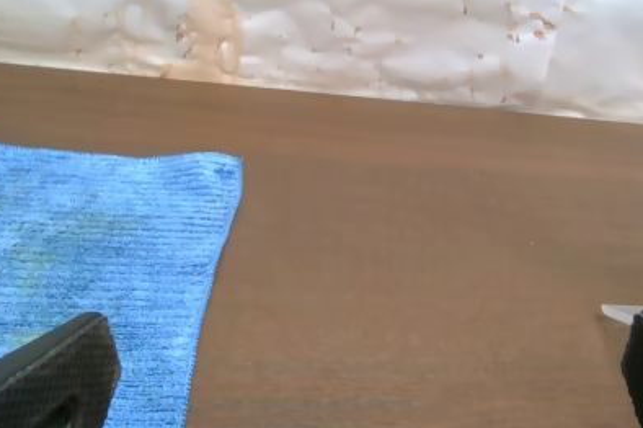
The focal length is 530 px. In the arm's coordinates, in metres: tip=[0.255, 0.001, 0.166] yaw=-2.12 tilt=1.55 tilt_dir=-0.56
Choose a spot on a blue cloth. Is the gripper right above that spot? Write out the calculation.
Blue cloth: at (12, 237)
Where the gripper would land: below the picture
Offset right in the picture ≈ -0.220 m
Offset up in the picture ≈ 0.197 m
Picture right, in the arm's axes = (cos(yaw), sin(yaw)) = (cos(-2.12), sin(-2.12)) = (-0.522, -0.853)
Picture up, in the arm's axes = (-sin(yaw), cos(yaw)) = (0.853, -0.522)
Move = offset right × picture right + offset up × picture up = -0.220 × (-0.522, -0.853) + 0.197 × (0.853, -0.522) = (0.283, 0.085) m
Goal = tip + move = (0.255, 0.001) + (0.283, 0.085) = (0.538, 0.086) m
Length of the move = √(0.283² + 0.085²) = 0.295 m
Lined up (within 0.02 m)? 0.295 ≥ 0.02, so no
